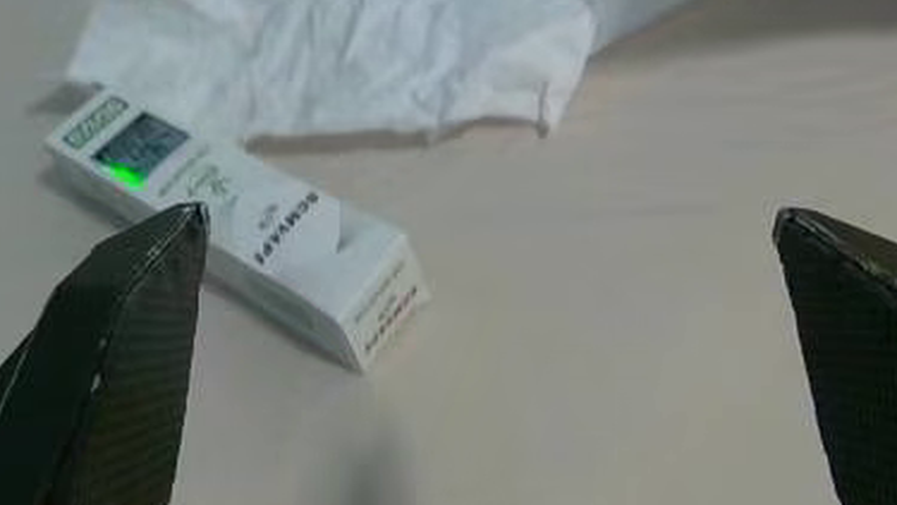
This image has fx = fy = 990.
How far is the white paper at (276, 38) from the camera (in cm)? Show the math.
Physical span ≈ 19.4 cm
Endpoints: (79, 40), (591, 36)
Apparent span = sqrt((591 - 79)^2 + (40 - 36)^2) = 512 px
Depth = focal length * physical span / apparent span = 990 * 19.4 / 512 = 37.5 cm
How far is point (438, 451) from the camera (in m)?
0.259
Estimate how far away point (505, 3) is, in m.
0.357
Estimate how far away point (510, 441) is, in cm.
25.8
